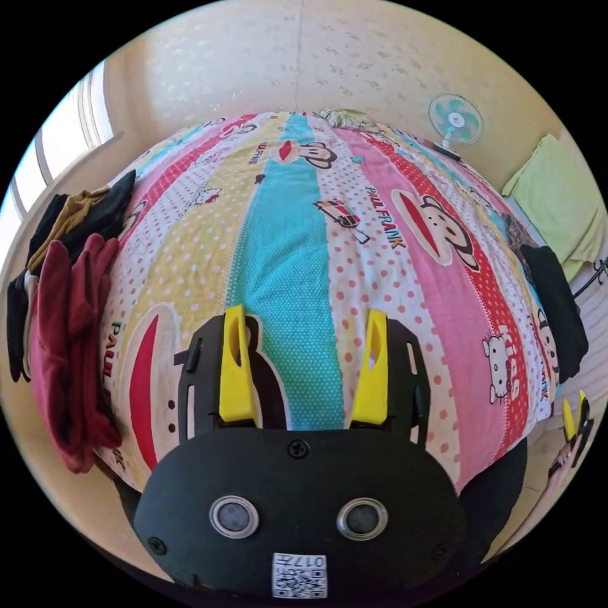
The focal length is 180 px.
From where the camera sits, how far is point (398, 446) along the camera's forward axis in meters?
0.04
